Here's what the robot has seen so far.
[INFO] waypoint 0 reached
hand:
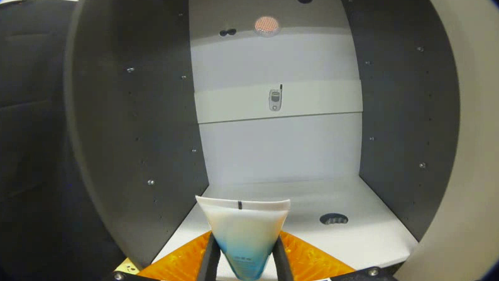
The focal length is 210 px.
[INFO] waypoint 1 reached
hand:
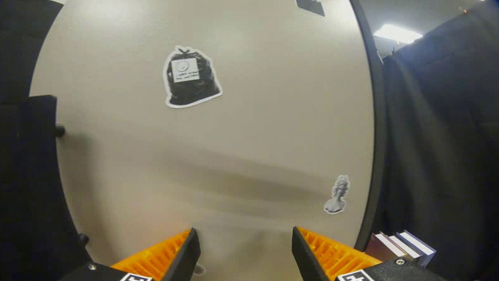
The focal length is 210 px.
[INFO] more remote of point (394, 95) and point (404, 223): point (394, 95)
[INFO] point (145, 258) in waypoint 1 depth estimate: 8.9 cm
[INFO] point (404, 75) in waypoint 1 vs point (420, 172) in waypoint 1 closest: point (420, 172) in waypoint 1
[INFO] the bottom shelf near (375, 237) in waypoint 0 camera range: 21.3 cm
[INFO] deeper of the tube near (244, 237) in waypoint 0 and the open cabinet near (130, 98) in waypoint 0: the open cabinet
